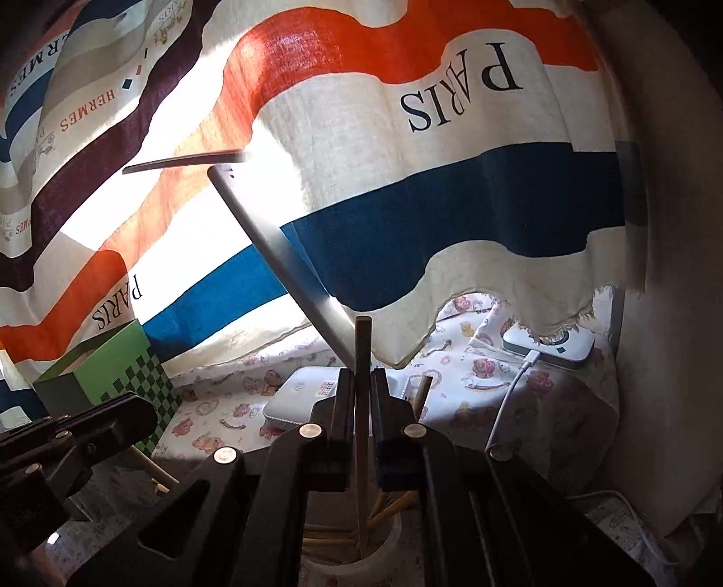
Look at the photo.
**Question:** What's the camera depth reading for the spot at (281, 110), in centimeters? Leave out the unit.
**Answer:** 12.7

**Question:** 57 centimetres — is the spot at (562, 426) closer than that to the camera? Return a boolean.
**Answer:** true

**Question:** Looking at this photo, what's the depth of the spot at (539, 227), in centimeters? Leave out the unit.
**Answer:** 12.8

**Question:** Given the spot at (525, 106) and the spot at (210, 389), return the one closer to the camera.
**Answer:** spot at (525, 106)

